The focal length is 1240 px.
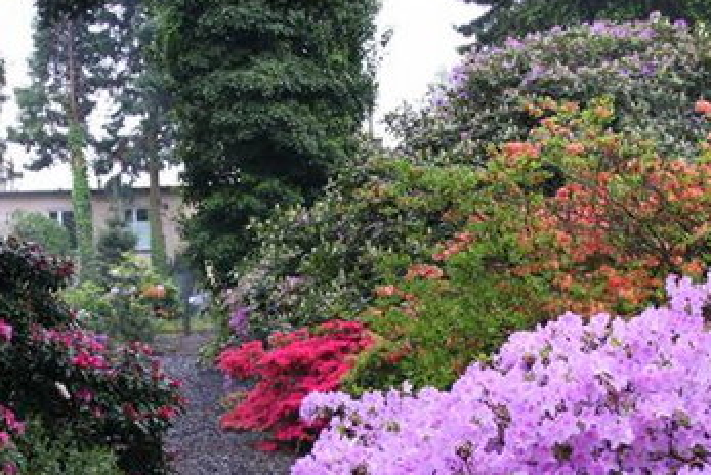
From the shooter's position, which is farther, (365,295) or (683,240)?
(365,295)

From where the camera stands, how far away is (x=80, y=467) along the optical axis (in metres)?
6.63

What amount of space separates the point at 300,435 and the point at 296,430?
4.5 inches

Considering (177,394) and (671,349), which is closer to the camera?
(671,349)

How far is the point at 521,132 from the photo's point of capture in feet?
41.0

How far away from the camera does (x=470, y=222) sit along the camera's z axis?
314 inches

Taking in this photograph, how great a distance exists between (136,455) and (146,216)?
36.1m

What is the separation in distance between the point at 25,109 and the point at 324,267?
31.2 metres

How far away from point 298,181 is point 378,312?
8089 millimetres

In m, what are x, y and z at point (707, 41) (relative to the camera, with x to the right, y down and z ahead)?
(3.69, -2.03, 13.81)

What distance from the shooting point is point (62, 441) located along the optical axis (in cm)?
714

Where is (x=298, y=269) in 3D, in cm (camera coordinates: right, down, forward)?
(-57, 32, 1222)

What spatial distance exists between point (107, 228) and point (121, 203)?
9.57 meters

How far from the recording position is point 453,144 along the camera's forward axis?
13.0 meters

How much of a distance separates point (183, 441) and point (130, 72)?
102 feet

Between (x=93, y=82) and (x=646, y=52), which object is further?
(x=93, y=82)

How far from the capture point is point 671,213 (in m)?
7.26

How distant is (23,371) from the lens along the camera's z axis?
740 centimetres

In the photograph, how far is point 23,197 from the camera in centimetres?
4233

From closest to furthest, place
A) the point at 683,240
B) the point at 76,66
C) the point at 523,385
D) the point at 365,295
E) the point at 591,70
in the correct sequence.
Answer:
the point at 523,385 → the point at 683,240 → the point at 365,295 → the point at 591,70 → the point at 76,66

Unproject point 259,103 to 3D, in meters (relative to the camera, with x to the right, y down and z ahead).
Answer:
(-1.22, -1.67, 15.71)

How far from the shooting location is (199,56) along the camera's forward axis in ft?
52.7

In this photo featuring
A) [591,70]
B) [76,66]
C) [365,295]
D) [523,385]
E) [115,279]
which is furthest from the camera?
[76,66]
